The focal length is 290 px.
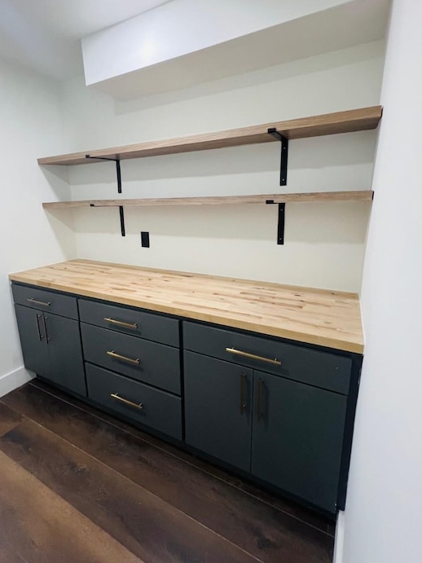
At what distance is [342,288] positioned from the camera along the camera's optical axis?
1672 millimetres

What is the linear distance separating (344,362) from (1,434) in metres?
2.10

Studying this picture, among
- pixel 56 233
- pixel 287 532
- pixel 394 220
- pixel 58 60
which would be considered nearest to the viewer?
pixel 394 220

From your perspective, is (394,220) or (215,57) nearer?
(394,220)

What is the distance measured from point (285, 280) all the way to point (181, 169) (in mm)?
1018

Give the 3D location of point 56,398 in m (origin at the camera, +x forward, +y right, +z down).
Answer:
(2.21, -1.18, 0.88)

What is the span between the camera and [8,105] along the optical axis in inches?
75.8

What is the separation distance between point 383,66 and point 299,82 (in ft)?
1.25

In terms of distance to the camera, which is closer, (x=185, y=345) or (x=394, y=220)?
(x=394, y=220)

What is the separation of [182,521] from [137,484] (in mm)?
301

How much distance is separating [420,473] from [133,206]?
6.99 feet

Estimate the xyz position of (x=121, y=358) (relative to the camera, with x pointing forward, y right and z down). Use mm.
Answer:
(1743, -539, 450)

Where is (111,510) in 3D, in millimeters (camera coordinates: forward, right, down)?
(1461, -487, 1093)

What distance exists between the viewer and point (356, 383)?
3.86ft

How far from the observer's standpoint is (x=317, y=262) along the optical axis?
5.56 ft

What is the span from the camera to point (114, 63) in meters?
1.57

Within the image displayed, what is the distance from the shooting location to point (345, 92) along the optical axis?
143 cm

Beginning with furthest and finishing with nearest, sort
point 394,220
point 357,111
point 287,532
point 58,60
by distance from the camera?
point 58,60, point 287,532, point 357,111, point 394,220

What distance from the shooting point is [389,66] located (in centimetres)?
105

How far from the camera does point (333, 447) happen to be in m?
1.29

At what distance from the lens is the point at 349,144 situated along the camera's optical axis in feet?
4.87

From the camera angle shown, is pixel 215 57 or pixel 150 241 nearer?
pixel 215 57

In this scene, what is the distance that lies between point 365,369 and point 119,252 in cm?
192
